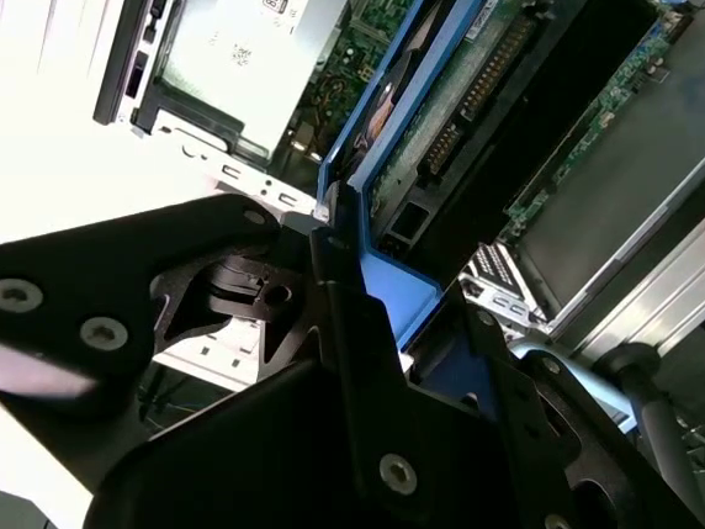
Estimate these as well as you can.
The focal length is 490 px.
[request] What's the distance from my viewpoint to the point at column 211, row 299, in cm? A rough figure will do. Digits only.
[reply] 11
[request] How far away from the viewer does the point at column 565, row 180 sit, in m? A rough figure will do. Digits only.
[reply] 0.46
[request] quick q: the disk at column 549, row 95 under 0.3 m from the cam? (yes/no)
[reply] Yes.
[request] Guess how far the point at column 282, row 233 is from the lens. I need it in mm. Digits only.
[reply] 118
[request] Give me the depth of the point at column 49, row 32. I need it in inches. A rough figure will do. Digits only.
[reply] 16
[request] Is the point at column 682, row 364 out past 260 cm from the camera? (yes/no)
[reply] No.
